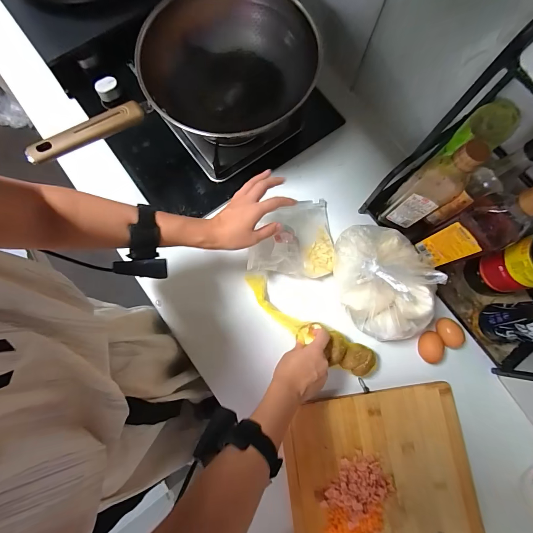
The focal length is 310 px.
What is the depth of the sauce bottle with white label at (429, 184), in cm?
47.2
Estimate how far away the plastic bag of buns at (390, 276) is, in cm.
51.4
